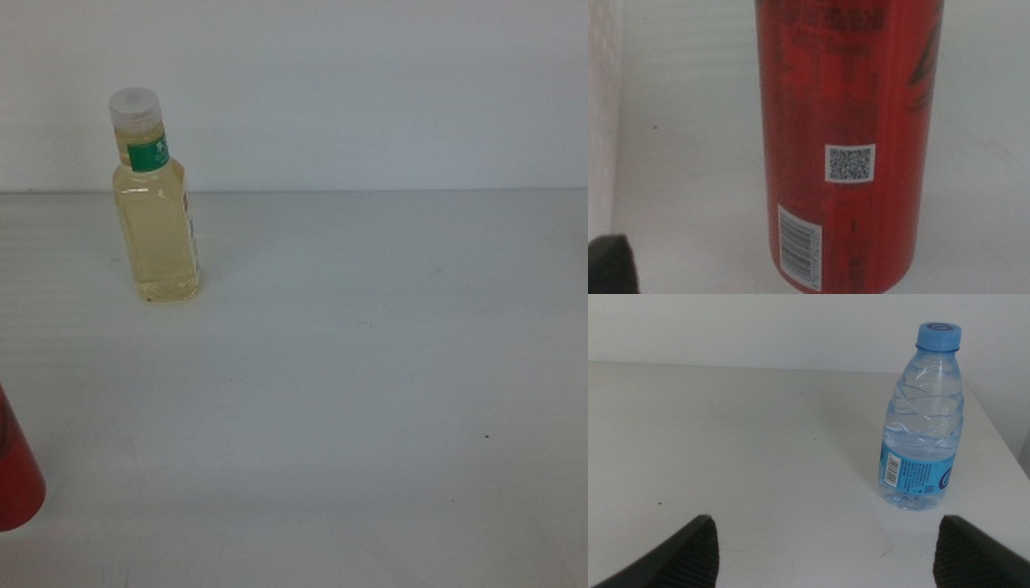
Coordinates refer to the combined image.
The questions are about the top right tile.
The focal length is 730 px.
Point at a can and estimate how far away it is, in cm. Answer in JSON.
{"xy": [853, 91], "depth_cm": 20.1}
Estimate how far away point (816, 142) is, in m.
0.215
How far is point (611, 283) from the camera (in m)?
0.105
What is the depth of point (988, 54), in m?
0.395
